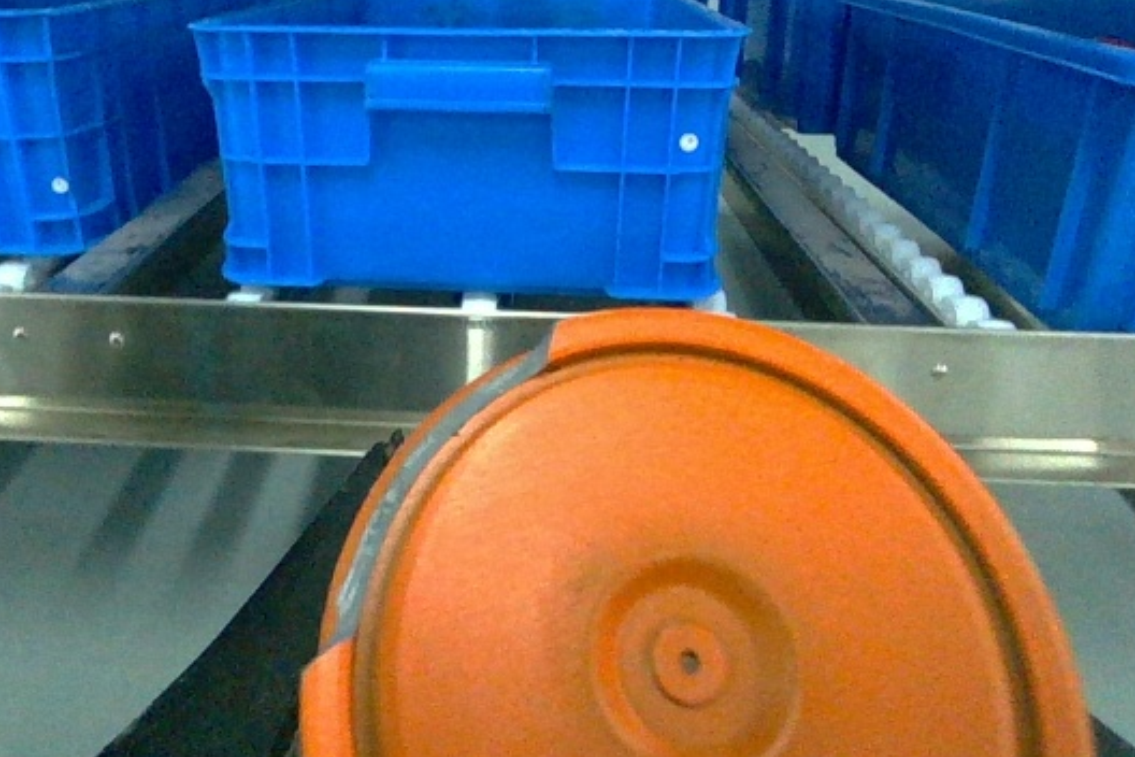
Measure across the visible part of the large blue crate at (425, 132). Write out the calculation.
True span: about 29.4 cm
Endpoints: (221, 125), (723, 144)
Span in the image = sqrt((723 - 221)^2 + (144 - 125)^2) = 502 px
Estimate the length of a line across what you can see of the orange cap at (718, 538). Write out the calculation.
True span: about 5.8 cm
Endpoints: (351, 538), (1015, 538)
Span in the image = 1015 - 351 = 664 px
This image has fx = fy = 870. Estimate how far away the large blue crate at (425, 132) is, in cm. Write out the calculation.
Distance = focal length * true span / span in the image = 870 * 29.4 / 502 = 51.0 cm
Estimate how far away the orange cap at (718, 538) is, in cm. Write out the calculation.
Distance = focal length * true span / span in the image = 870 * 5.8 / 664 = 7.6 cm
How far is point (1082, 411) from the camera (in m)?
0.496
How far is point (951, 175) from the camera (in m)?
0.660
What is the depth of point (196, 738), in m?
0.067
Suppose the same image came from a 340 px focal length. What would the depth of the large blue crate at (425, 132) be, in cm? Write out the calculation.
Distance = focal length * true span / span in the image = 340 * 29.4 / 502 = 19.9 cm
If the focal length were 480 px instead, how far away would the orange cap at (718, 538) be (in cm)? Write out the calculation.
Distance = focal length * true span / span in the image = 480 * 5.8 / 664 = 4.2 cm
